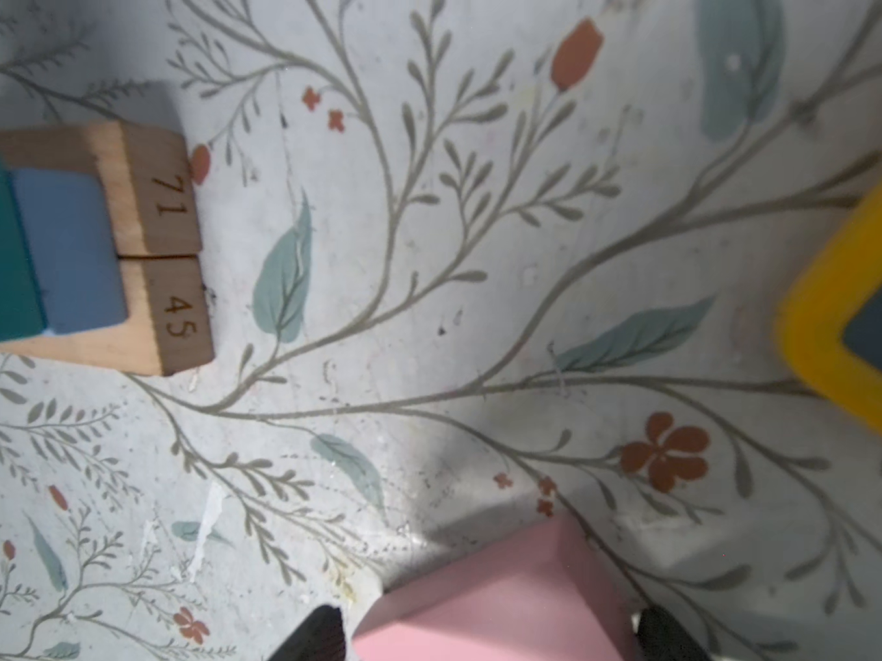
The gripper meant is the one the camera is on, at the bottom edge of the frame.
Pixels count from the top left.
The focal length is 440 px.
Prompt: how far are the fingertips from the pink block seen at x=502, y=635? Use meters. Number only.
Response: 0.004

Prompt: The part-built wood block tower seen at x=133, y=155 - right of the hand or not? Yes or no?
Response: no

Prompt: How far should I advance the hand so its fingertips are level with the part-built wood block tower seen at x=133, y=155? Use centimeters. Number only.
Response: 3.8

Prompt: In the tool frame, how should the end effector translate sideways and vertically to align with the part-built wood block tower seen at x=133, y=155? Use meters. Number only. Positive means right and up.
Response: -0.071, 0.086

